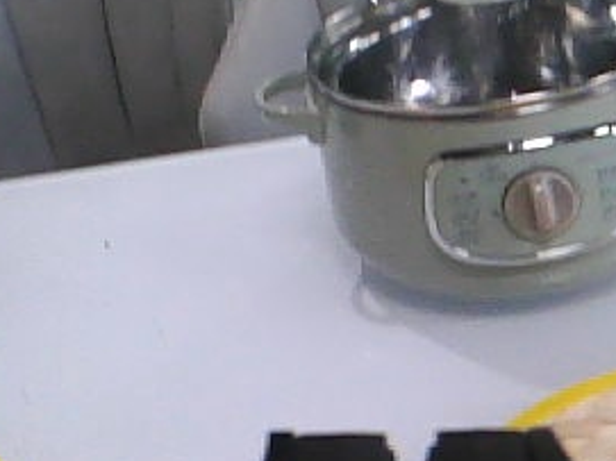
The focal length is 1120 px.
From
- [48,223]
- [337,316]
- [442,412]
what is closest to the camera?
[442,412]

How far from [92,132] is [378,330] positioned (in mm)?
1094

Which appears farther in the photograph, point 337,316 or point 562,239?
point 337,316

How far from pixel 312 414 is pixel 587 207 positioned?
18.9cm

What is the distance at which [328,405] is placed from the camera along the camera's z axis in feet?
2.047

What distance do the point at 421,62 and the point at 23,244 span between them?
373 mm

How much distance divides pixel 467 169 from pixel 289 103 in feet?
0.629

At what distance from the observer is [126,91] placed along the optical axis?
1.648 metres

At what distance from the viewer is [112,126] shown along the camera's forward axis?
66.16 inches

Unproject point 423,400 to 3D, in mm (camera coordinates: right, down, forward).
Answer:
(63, 93, 609)

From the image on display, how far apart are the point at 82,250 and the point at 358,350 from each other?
10.65 inches

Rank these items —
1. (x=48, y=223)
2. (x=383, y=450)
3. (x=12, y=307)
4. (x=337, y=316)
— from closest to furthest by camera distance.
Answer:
(x=383, y=450)
(x=337, y=316)
(x=12, y=307)
(x=48, y=223)

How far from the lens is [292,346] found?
0.680m

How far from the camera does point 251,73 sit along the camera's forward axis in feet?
3.300

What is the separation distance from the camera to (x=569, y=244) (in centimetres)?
60.3

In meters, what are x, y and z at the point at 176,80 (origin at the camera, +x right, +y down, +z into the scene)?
(-0.183, -0.210, 1.580)

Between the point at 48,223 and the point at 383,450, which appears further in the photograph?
the point at 48,223

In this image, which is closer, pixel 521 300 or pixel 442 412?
pixel 442 412

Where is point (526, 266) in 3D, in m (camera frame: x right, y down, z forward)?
(0.121, 0.020, 0.615)

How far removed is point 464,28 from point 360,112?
0.089 meters

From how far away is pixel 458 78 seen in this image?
0.616 m

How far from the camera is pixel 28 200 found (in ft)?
3.062

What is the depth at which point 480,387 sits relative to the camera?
607 mm
